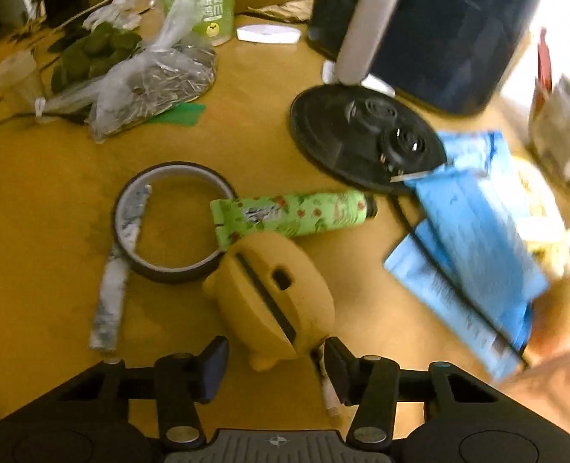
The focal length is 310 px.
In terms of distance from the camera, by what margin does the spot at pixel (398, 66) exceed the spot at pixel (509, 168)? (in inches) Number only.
2.8
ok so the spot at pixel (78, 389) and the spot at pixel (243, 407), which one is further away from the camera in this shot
spot at pixel (243, 407)
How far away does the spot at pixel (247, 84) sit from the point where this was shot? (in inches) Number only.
12.0
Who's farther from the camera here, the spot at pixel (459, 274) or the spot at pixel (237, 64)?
spot at pixel (237, 64)
